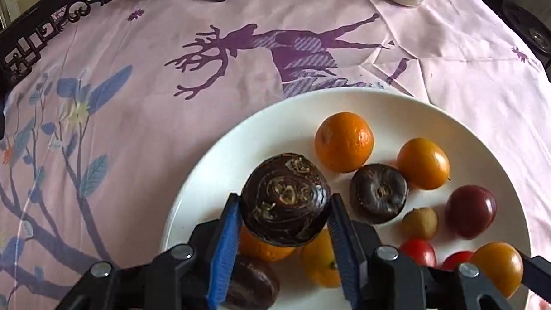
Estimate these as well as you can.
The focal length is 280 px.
To push the red plum @ (470, 211) closer to the dimpled mandarin @ (343, 142), which way in the camera image should the gripper shove it, right or left? Left
In standard image coordinates, where y grows downward, which of the red plum @ (470, 211) or the smooth orange fruit @ (423, 163) has the larger y value? The red plum
If the photo were cut along a vertical line running between the smooth orange fruit @ (423, 163) and the glossy dark plum @ (250, 288), which piece would hold the glossy dark plum @ (250, 288), the right or left one? Left
Would pushing the glossy dark plum @ (250, 288) away from the dimpled mandarin @ (343, 142) send it rightward in this image? No
